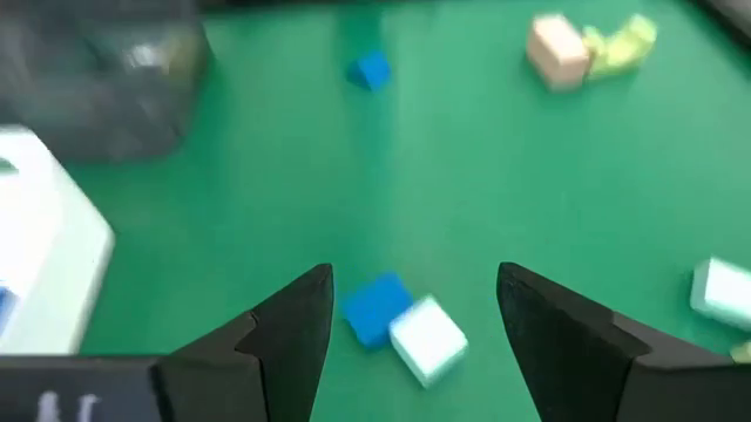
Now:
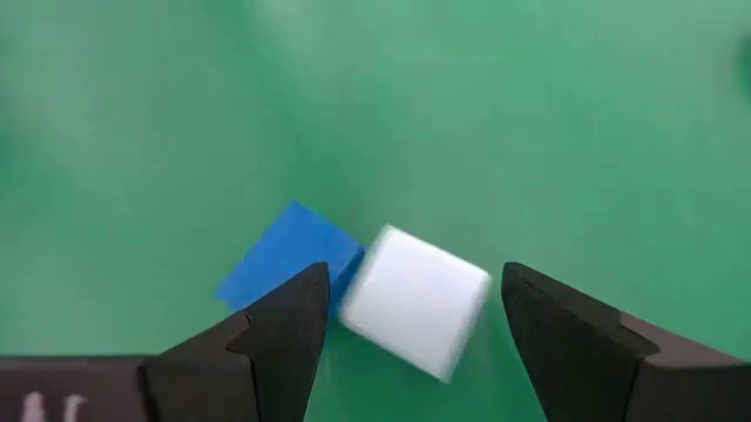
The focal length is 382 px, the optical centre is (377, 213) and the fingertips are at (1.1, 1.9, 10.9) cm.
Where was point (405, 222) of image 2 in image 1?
[444, 295]
